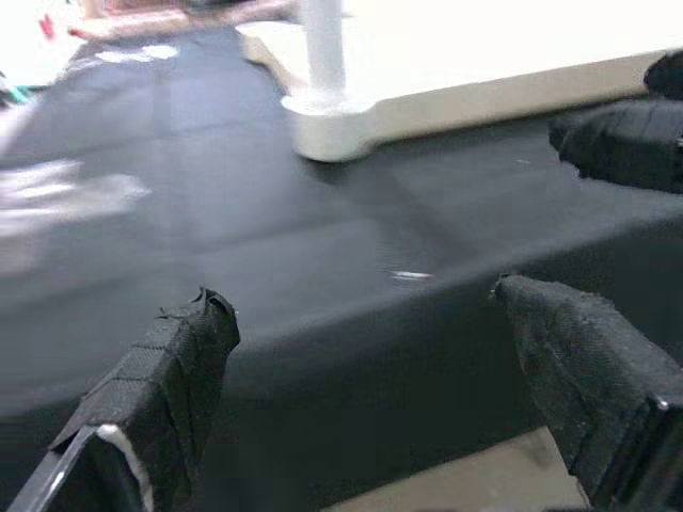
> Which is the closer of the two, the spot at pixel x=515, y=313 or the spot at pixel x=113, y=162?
The closer one is the spot at pixel x=515, y=313.
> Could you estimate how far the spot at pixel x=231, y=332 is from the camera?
Roughly 4.1 in from the viewpoint.
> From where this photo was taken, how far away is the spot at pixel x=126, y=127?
I'd estimate 16.0 in.
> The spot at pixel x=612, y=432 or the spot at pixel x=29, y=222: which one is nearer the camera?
Should be the spot at pixel x=612, y=432.
